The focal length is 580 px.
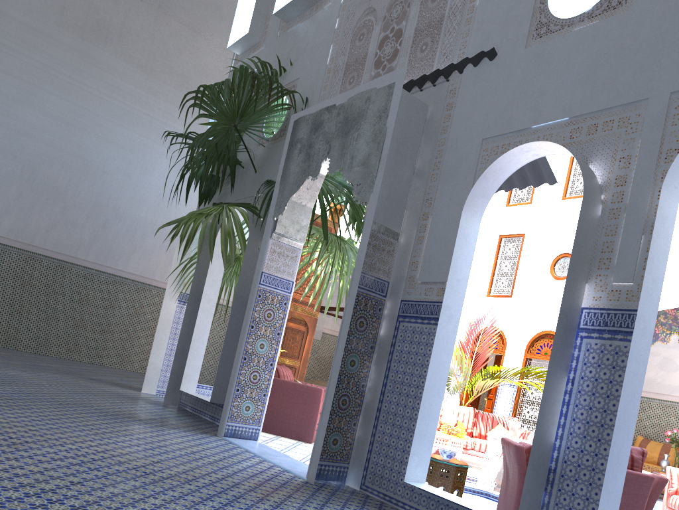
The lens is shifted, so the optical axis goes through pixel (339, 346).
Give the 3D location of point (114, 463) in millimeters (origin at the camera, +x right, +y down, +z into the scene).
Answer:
(-1009, 524, 2605)

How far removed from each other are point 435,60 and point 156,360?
156 inches

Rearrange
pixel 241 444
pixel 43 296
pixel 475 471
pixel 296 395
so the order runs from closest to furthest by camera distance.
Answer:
pixel 241 444, pixel 296 395, pixel 475 471, pixel 43 296

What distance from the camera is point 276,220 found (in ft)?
13.7

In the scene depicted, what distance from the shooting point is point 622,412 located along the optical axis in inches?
82.5

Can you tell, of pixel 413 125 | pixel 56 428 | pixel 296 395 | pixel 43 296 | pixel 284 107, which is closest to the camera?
pixel 56 428

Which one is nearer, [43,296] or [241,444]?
[241,444]

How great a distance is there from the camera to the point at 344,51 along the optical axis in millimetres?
4427

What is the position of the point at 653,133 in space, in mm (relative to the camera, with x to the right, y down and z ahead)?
(1264, -859, 2338)

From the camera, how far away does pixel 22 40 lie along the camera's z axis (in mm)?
7470

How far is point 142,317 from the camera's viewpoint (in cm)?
870

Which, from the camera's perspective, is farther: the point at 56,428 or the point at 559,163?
the point at 559,163

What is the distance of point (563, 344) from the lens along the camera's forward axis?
7.81 ft

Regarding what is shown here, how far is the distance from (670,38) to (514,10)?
3.26 ft

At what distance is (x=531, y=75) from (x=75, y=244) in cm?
693

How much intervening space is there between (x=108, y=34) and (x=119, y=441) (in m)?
7.19

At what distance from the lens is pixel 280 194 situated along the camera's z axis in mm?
4152

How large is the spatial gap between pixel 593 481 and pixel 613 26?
199cm

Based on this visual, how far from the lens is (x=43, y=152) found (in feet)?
25.4

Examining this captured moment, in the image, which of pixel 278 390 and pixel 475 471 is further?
pixel 475 471

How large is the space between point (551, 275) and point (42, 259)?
6931mm

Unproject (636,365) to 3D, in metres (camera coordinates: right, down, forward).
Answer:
(1.09, 0.07, 2.12)

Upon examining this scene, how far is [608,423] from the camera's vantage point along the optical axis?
7.36ft
